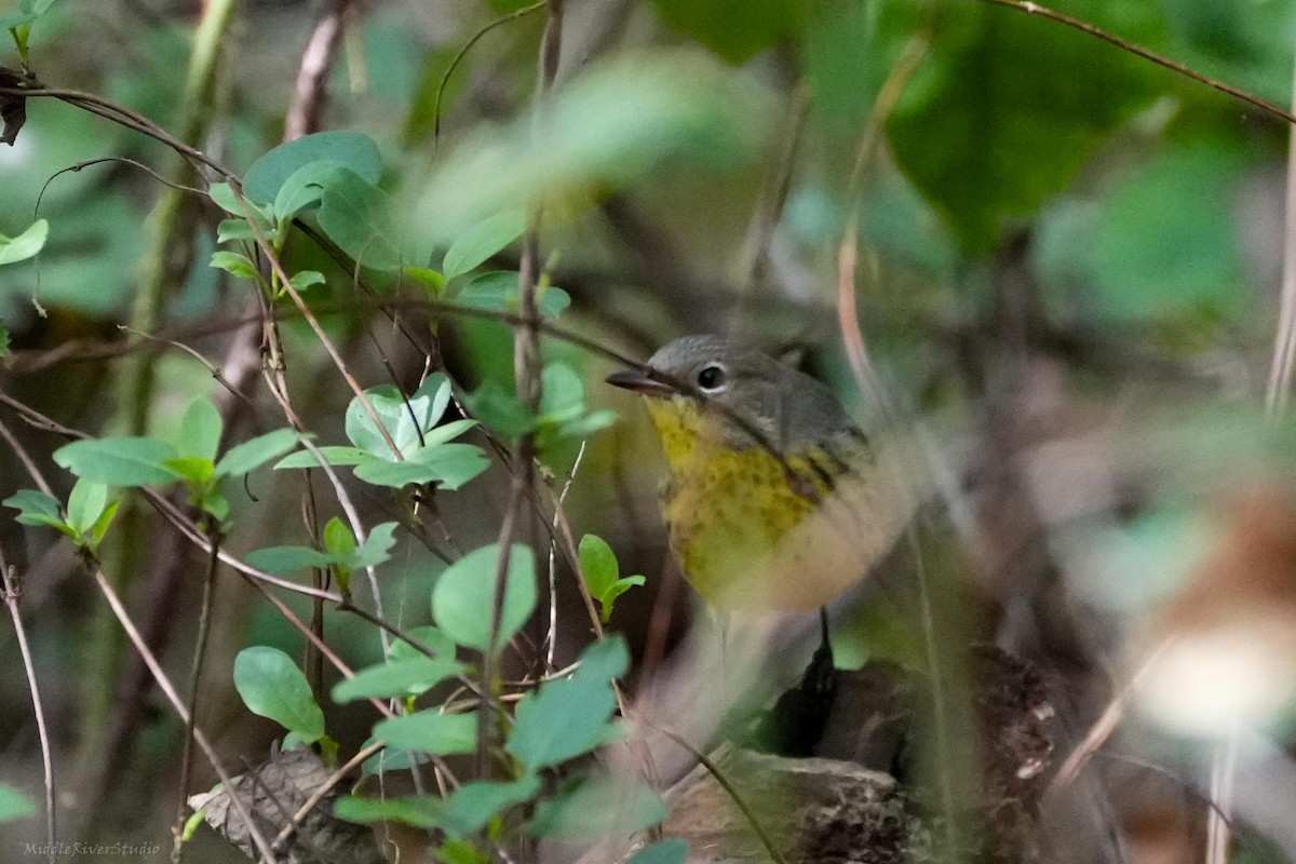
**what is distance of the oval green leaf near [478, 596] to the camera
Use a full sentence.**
Relative to the camera, the oval green leaf near [478, 596] sits at a depth of 332 mm.

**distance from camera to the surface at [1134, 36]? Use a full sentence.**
Relative to the camera, the surface at [1134, 36] sits at a depth of 473 mm.

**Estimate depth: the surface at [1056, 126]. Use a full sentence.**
The camera is separated from the surface at [1056, 126] by 492 mm.

